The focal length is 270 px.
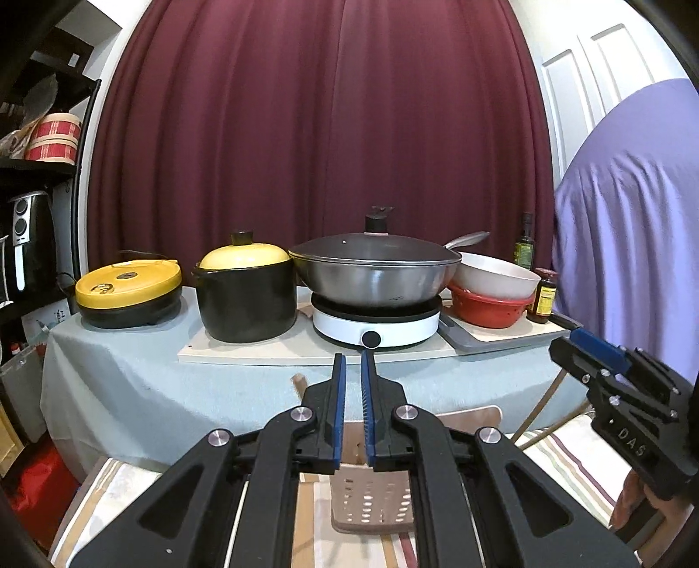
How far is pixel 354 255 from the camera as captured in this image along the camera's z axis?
39.1cm

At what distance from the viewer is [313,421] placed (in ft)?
0.250

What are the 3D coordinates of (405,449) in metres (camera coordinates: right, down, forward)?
(0.015, 0.045, 0.067)

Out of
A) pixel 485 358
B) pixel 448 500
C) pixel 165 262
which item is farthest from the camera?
pixel 165 262

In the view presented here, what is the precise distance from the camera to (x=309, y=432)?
7.4cm

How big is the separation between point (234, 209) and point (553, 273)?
0.937 meters

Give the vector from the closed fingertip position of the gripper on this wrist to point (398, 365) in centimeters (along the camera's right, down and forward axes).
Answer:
(7.7, 8.5, 30.5)

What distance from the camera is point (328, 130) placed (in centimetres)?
71.4

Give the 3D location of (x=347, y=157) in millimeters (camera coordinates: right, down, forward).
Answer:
(-16, -418, 744)

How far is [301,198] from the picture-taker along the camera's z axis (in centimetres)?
81.4

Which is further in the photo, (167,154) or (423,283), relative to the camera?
(167,154)

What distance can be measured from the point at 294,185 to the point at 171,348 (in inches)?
23.70

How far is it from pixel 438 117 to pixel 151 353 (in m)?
1.028

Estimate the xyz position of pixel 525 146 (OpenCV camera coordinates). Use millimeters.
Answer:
(567, -486, 642)

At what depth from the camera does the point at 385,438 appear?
7.2 cm

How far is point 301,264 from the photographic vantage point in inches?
17.34

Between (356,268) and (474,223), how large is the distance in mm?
674

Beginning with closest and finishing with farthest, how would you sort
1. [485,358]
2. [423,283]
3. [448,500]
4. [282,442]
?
[448,500] → [282,442] → [423,283] → [485,358]

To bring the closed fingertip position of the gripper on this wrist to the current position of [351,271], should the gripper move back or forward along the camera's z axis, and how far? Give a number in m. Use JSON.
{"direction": "forward", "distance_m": 0.260}

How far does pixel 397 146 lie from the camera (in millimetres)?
750

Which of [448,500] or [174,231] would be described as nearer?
[448,500]

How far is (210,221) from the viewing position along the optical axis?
77.9 centimetres

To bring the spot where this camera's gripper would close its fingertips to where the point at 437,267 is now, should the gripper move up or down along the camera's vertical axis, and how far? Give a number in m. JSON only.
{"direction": "up", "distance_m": 0.076}

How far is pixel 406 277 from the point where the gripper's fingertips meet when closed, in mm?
274

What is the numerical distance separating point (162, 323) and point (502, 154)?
3.761 feet

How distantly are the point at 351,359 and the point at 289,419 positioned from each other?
375 millimetres

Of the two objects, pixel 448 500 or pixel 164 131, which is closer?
pixel 448 500
